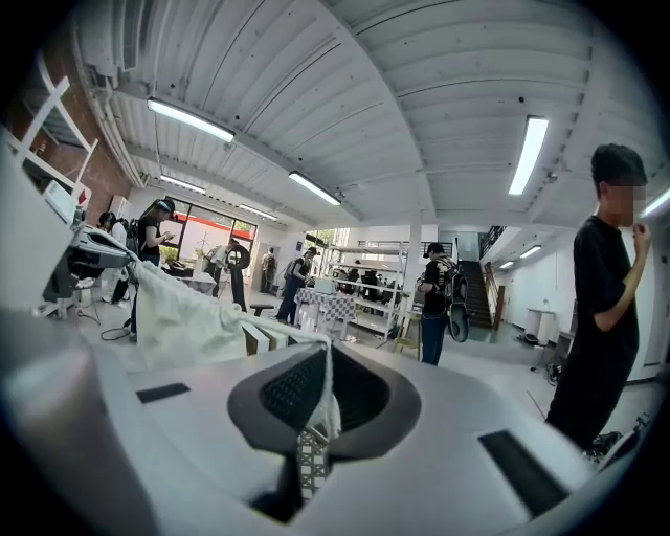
the point at x=370, y=218 distance to camera:
4.09 m
the point at x=308, y=181 range from camera:
2.34 m
distance camera to the point at x=420, y=154:
1.63 m
3D distance between the point at x=370, y=218 and the point at x=333, y=165:
2.01 m
the point at x=374, y=302 compared to the point at x=460, y=198, nearer:
the point at x=460, y=198
the point at x=363, y=303 z-depth:
3.37 m
the point at x=333, y=165 depth from viewpoint:
2.39 m
